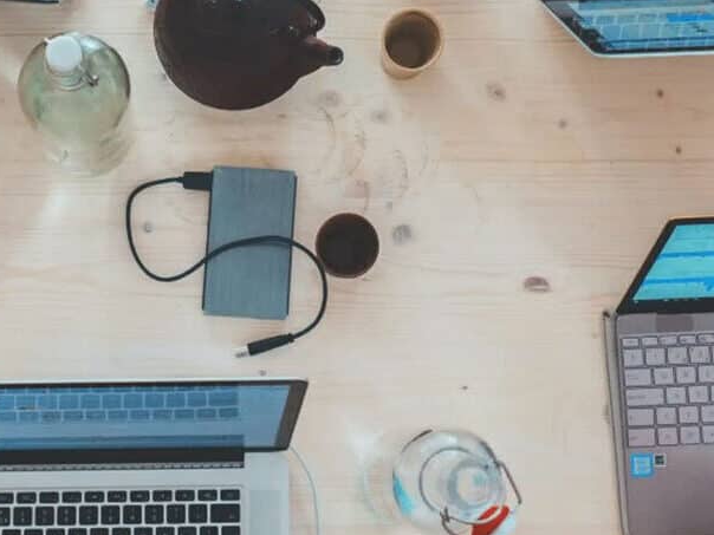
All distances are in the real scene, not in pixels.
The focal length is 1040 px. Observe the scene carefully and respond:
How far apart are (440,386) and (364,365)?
0.08 m

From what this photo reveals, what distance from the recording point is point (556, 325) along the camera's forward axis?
106cm

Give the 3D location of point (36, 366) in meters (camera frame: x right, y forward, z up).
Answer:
(-0.31, 1.00, -0.10)

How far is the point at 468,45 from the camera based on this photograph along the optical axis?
108 cm

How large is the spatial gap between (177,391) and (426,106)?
16.2 inches

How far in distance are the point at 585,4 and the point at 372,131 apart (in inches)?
9.8

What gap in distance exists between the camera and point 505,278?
3.48ft

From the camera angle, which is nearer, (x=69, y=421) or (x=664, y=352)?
(x=69, y=421)

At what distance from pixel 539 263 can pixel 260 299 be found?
0.93ft

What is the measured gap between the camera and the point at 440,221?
106cm

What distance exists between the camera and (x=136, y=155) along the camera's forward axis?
1028 mm

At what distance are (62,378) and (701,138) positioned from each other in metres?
0.69

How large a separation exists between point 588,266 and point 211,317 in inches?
15.1

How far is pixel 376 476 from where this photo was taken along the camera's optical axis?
3.34ft

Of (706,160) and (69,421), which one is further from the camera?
(706,160)

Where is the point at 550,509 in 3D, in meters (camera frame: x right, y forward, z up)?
(0.19, 1.04, -0.23)

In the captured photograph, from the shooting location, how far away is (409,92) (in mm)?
1069

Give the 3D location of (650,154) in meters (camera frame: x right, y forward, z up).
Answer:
(0.30, 1.10, 0.12)

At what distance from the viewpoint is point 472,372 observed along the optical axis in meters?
1.05

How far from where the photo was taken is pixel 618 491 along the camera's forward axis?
1043 millimetres
